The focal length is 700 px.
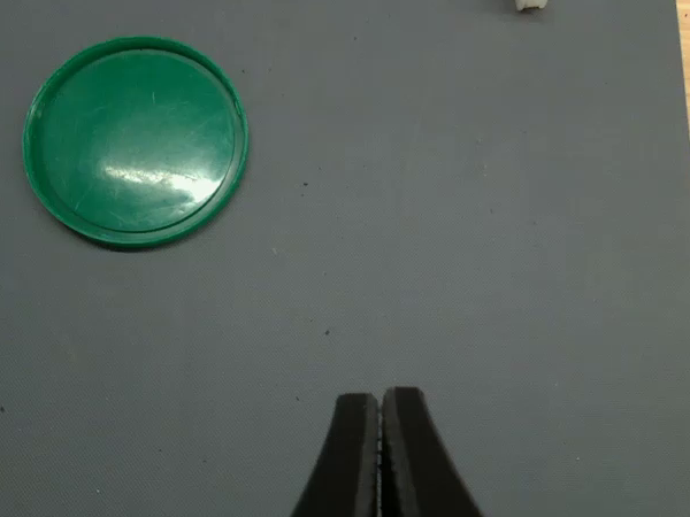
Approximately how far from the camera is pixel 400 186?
27.7 centimetres

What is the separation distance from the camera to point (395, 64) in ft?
0.950

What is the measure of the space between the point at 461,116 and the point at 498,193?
1.40 inches

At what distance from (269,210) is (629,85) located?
0.156 metres

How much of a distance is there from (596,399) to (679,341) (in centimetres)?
3.9

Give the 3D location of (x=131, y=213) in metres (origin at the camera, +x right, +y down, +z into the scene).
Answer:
(-0.082, -0.018, 0.270)

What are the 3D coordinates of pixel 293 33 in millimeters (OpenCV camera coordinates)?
(-21, -94, 293)

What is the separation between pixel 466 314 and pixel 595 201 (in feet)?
0.226

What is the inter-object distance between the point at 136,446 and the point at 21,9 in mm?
187

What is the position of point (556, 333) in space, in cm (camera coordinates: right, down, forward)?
(7.9, 2.8, 26.2)

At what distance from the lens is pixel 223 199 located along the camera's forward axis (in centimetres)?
27.2

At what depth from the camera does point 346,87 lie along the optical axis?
0.287 meters

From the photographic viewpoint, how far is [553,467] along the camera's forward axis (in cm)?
24.9

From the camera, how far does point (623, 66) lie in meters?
0.290

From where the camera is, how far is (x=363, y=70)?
28.9 cm

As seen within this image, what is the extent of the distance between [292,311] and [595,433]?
0.118 meters

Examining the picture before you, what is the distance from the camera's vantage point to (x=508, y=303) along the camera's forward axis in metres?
0.264

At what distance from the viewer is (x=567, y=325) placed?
0.262 meters
